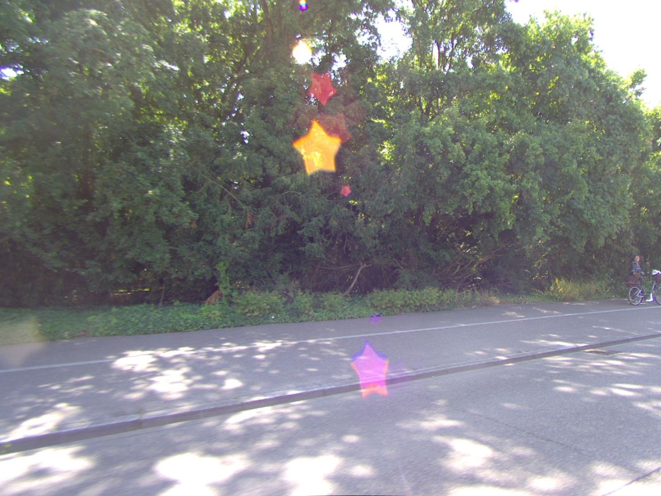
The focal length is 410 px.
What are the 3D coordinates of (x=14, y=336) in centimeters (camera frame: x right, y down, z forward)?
(-533, 144, 728)

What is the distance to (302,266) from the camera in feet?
42.1

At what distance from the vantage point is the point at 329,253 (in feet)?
42.3

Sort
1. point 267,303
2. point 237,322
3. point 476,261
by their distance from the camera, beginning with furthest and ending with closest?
point 476,261 → point 267,303 → point 237,322

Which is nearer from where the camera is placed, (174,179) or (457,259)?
(174,179)

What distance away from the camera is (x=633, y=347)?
732cm

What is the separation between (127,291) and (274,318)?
492cm

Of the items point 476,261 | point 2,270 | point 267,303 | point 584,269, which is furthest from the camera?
point 584,269

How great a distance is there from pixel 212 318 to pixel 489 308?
765 centimetres

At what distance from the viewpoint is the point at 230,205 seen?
11.5 metres

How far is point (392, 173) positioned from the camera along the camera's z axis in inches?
429

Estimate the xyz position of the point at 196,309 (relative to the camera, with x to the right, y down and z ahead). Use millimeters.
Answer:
(-3007, 1333, 9381)

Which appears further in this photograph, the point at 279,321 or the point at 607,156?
the point at 607,156

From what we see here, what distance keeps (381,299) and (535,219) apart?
6.02 meters

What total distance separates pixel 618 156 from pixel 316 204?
41.6 feet

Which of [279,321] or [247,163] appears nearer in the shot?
[279,321]

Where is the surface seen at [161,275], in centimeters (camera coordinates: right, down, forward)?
(-425, 66, 1063)

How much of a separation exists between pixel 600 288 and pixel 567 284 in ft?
8.24

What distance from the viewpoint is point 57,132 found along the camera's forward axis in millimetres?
11217

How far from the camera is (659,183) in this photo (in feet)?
58.5

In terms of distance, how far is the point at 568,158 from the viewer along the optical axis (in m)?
12.1

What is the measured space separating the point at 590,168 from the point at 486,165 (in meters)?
6.63

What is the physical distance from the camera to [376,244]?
521 inches
